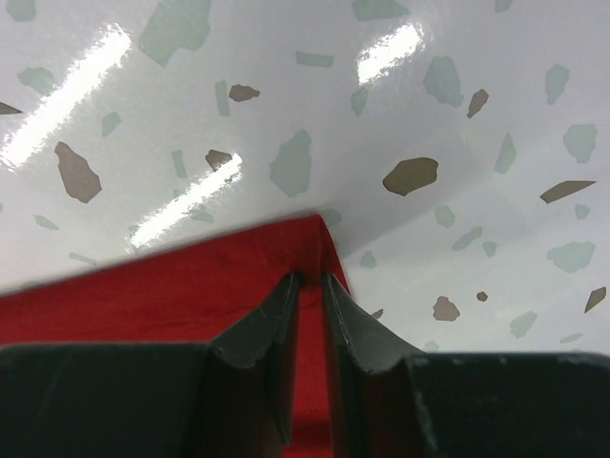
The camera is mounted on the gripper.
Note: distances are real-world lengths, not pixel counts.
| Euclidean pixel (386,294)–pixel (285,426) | 9.0 cm. |
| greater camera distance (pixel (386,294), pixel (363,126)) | Pixel (386,294). |
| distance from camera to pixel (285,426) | 9.2 cm. |
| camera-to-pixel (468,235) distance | 14.9 cm. |
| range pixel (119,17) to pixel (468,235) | 13.6 cm. |
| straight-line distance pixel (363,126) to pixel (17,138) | 10.8 cm. |
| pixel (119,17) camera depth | 9.6 cm. |
